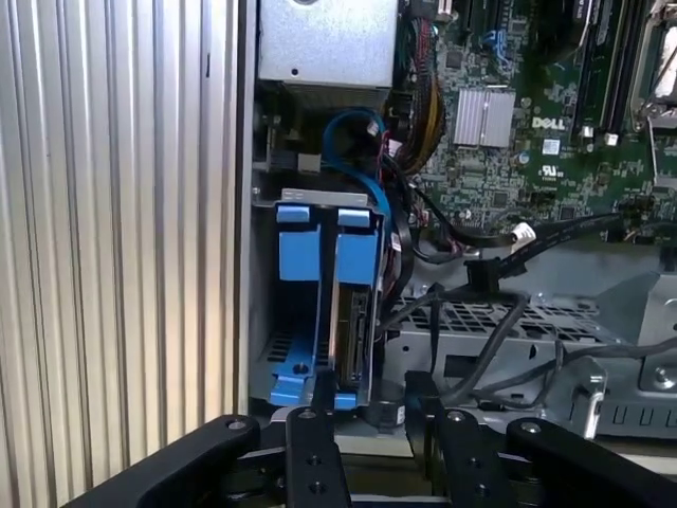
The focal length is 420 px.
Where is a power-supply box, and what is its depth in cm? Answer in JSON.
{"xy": [323, 41], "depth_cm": 19.1}
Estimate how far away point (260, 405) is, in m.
0.241
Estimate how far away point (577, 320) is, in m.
0.338
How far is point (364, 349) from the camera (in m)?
0.240
